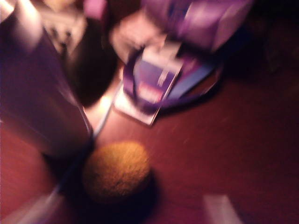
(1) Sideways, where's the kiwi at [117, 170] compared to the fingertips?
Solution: left: 2.6 centimetres
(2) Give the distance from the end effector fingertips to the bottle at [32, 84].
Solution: 9.4 centimetres
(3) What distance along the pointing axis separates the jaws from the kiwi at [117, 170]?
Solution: 8.7 centimetres
